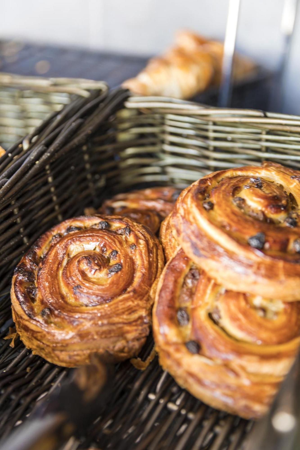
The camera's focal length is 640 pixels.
(1) Judging by the image, how wide do you think the golden glazed pastry at (88,289) is, in millimetres?
Solution: 107
(2) How long is the blurred croissant in background at (186,68) in reality, in millimetres?
Solution: 145
(3) Compare the depth of the blurred croissant in background at (186,68) and the golden glazed pastry at (88,289); which is closer to the camera?
Solution: golden glazed pastry
